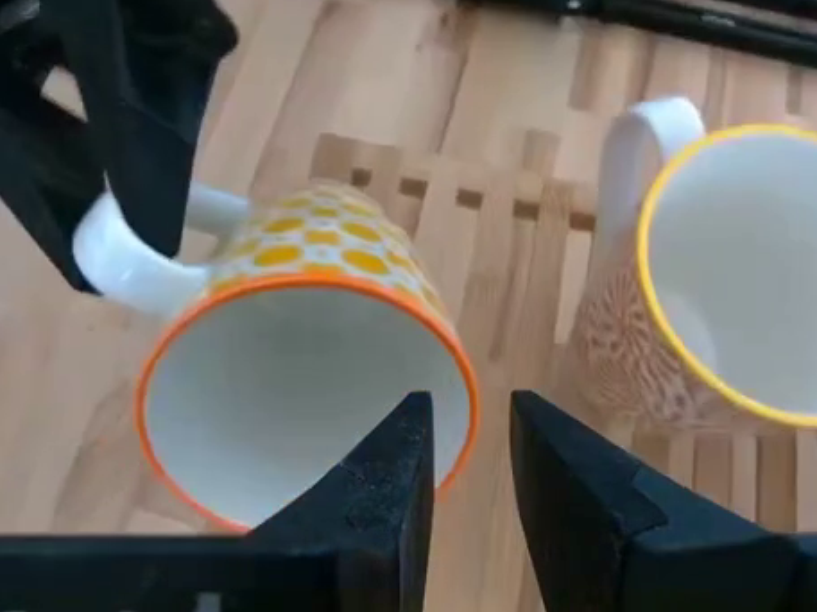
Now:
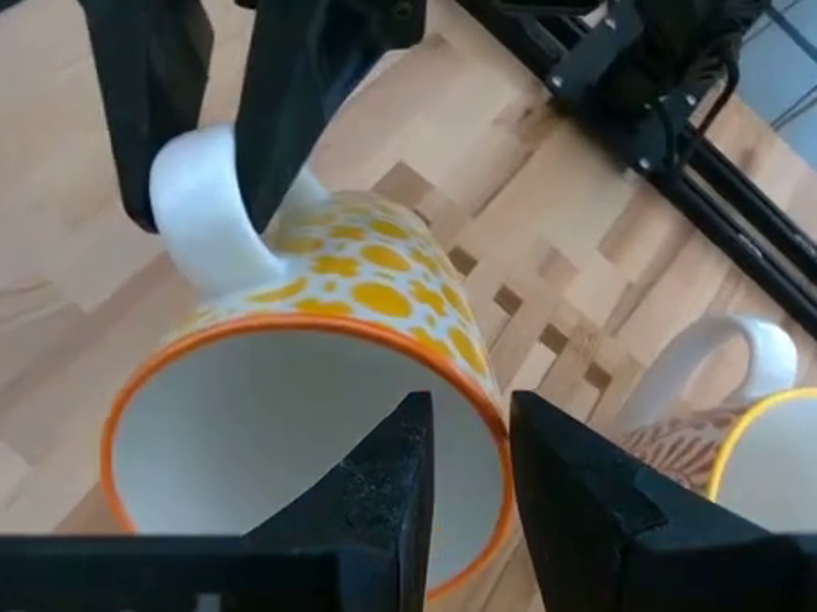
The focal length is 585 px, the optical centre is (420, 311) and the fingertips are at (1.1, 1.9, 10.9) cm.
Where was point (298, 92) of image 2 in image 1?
[140, 142]
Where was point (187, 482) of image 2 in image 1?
[222, 447]
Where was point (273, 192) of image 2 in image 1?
[168, 224]
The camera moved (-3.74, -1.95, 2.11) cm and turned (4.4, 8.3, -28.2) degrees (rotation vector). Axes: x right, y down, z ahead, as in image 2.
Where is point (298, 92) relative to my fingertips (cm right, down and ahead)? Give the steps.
Same point in image 1: (140, 142)
Lens distortion: small
Without the rotation = (140, 142) rotated by (-4.4, -8.3, 28.2) degrees = (152, 41)
Disparity in x = 152 - 298 = -146 px
Pixels from centre = 152 - 420 = -268 px
Depth = (focal length · move right - pixels from centre · move ahead) / disparity = (585 · (-3.74) - (-268) · 2.11) / (-146) = (-2187.9 - (-565.48)) / (-146) = -1622.42 / (-146) = 11.1 cm
Right of the camera = (x - centre x) · depth / focal length = (298 - 420) · 11.1 / 585 = -2.3 cm
Down from the camera = (y - centre y) · depth / focal length = (92 - 311) · 11.1 / 585 = -4.2 cm
From the fingertips = (right, down, depth) - fingertips = (-2.3, -4.2, 11.1) - (1.1, 1.9, 10.9) = (-3.4, -6.1, 0.2) cm
If I closed now, would that point be between the fingertips? no
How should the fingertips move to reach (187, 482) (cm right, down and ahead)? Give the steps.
Same point in image 1: (222, 447)
Lens distortion: small
Without the rotation = (222, 447) rotated by (-4.4, -8.3, 28.2) degrees = (64, 363)
Disparity in x = 64 - 187 = -123 px
Pixels from centre = 64 - 420 = -356 px
Depth = (focal length · move right - pixels from centre · move ahead) / disparity = (585 · (-3.74) - (-356) · 2.11) / (-123) = (-2187.9 - (-751.16)) / (-123) = -1436.74 / (-123) = 11.7 cm
Right of the camera = (x - centre x) · depth / focal length = (187 - 420) · 11.7 / 585 = -4.7 cm
Down from the camera = (y - centre y) · depth / focal length = (482 - 311) · 11.7 / 585 = 3.4 cm
From the fingertips = (right, down, depth) - fingertips = (-4.7, 3.4, 11.7) - (1.1, 1.9, 10.9) = (-5.8, 1.5, 0.8) cm
If I closed now, would that point be between the fingertips? no
